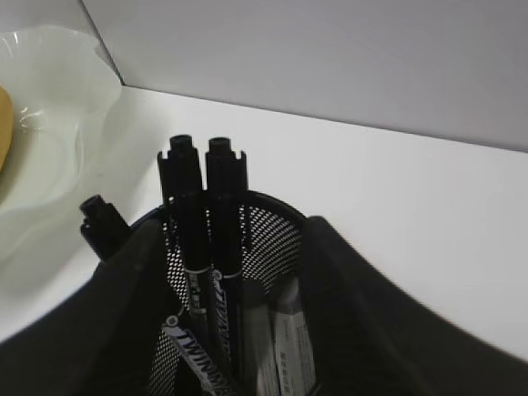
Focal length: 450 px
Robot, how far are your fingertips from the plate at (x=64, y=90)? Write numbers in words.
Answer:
Twenty-six centimetres.
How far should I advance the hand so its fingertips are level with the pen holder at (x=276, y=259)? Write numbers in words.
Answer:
Three centimetres.
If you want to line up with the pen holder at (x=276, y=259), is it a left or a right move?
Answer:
Right.
